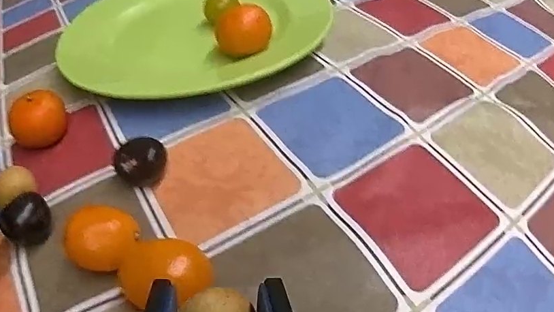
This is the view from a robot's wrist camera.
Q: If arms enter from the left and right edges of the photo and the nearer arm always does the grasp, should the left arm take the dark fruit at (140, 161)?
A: yes
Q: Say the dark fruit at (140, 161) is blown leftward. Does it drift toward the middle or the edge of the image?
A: the edge
